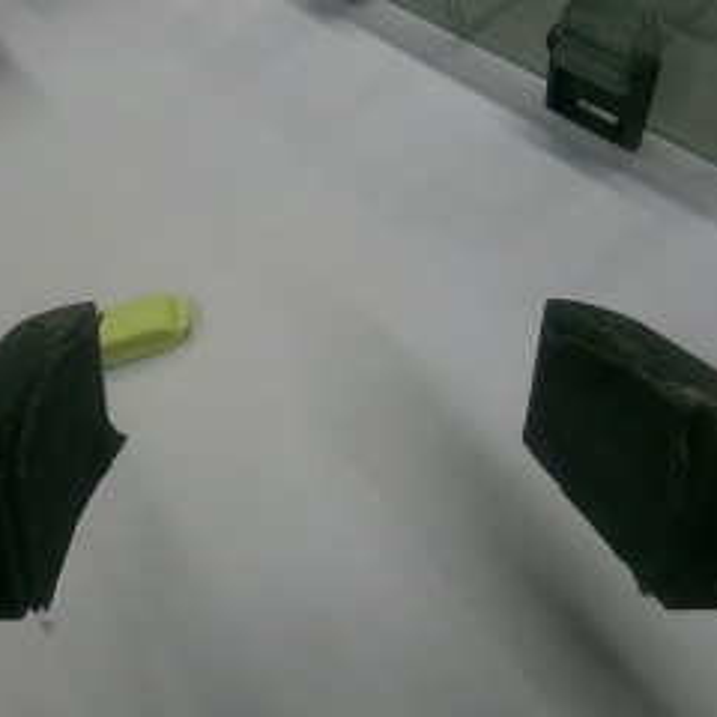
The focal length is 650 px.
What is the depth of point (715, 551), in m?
0.07
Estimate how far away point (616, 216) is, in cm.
15.4
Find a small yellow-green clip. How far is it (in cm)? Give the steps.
Pixel: (147, 321)
Edge pixels: (133, 300), (151, 353)
Size in the image = √((151 − 133)² + (353 − 300)²) = 56 px
Physical size ≈ 1.6 cm
Distance from the camera = focal length × physical size ÷ size in the image = 650 × 1.6 ÷ 56 = 18.6 cm
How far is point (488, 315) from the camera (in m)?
0.15
